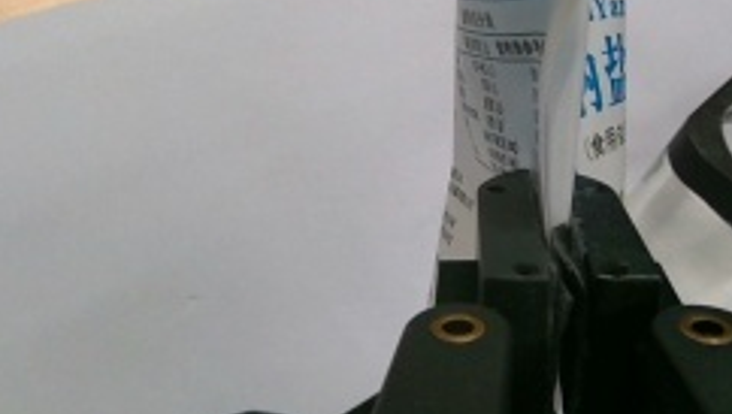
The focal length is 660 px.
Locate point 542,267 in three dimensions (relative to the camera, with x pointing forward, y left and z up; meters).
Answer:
(0.081, -0.022, -0.008)

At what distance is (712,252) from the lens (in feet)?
0.757

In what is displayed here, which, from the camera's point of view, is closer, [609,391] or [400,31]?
[609,391]

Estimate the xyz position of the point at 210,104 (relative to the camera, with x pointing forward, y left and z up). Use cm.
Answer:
(30.3, 6.6, 4.5)

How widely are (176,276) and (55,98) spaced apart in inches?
3.92

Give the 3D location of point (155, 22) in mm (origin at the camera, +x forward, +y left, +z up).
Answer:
(329, 96, 86)

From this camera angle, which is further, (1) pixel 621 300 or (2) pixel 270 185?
(2) pixel 270 185

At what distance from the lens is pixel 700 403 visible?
58mm

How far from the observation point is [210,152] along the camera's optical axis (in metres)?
0.287

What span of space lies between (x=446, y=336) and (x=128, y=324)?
0.188m

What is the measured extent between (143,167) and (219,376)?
9.4cm

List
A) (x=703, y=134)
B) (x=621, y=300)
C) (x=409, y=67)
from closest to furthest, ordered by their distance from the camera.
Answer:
(x=621, y=300)
(x=703, y=134)
(x=409, y=67)

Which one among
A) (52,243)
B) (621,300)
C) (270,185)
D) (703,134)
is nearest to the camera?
(621,300)

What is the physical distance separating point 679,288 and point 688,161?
60mm

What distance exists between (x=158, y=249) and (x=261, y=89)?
0.095m

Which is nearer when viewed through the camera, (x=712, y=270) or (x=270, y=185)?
(x=712, y=270)

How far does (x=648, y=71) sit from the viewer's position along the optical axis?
0.372 m

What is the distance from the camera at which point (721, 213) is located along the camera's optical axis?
0.214 m

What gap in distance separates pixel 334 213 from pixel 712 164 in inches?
5.82

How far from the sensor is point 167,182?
275 millimetres

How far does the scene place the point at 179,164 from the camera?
0.281m

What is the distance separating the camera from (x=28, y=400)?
8.58 inches

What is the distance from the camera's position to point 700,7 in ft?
1.402
